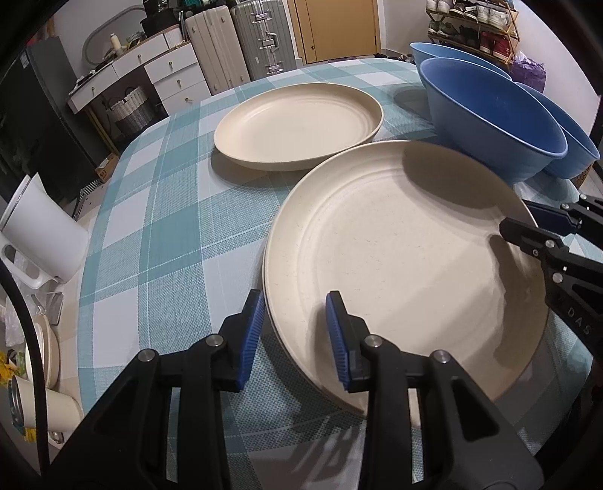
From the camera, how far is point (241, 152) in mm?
277

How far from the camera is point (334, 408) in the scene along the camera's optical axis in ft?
0.389

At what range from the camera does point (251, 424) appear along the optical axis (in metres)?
0.118

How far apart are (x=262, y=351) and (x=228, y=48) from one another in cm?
205.5

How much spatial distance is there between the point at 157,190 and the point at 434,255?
0.342 meters

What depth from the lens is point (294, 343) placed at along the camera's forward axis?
0.113m

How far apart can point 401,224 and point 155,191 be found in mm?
311

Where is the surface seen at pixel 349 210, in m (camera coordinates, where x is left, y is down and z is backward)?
(-0.047, -0.020, -0.186)

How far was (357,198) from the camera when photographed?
19.2 centimetres

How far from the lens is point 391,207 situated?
0.616 feet

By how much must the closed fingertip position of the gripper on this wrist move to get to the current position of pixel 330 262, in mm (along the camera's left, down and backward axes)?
(-27, -16, -32)

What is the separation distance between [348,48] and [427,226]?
3151 mm

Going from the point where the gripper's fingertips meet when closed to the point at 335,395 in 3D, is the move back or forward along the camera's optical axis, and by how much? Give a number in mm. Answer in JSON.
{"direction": "back", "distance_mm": 44}

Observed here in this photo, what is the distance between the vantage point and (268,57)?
151.9 centimetres

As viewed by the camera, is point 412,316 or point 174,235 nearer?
point 412,316

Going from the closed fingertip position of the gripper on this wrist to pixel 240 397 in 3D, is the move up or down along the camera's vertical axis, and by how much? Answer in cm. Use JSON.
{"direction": "down", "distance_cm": 8.0}

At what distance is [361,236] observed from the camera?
0.175 metres

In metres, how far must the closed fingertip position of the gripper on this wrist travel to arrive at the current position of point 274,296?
0.011

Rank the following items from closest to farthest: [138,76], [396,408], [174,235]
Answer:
1. [396,408]
2. [174,235]
3. [138,76]

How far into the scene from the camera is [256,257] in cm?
19.5

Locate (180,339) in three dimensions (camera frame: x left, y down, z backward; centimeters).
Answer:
(9.4, 8.7, -16.1)

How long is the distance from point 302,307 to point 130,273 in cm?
19.9

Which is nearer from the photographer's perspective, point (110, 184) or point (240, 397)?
point (240, 397)

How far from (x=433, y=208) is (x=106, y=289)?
36.2cm

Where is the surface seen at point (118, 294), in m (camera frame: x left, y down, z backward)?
(0.194, 0.065, -0.195)

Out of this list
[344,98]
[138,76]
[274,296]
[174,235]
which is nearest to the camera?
[274,296]

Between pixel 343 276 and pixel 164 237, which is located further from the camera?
pixel 164 237
